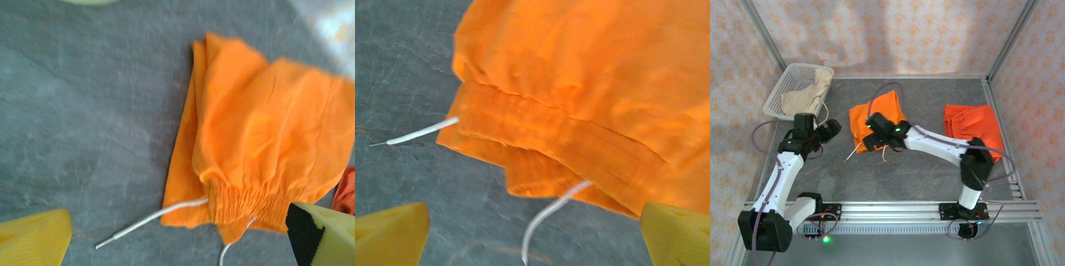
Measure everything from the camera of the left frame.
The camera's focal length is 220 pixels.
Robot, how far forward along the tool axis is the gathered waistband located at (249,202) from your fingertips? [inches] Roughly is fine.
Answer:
Around 5 in
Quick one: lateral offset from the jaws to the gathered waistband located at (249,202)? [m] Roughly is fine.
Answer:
Right by 0.09 m
